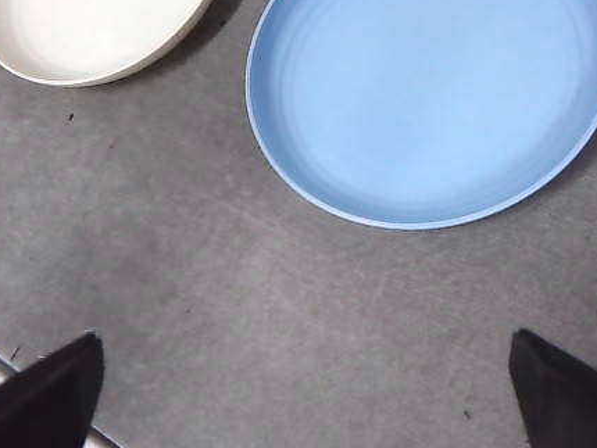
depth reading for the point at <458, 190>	330 mm.
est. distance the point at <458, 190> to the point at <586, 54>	96 mm.
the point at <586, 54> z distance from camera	323 mm.
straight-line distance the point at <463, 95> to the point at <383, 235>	90 mm.
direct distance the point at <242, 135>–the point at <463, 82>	135 mm.
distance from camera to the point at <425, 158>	341 mm.
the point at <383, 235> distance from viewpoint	341 mm.
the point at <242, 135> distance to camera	385 mm.
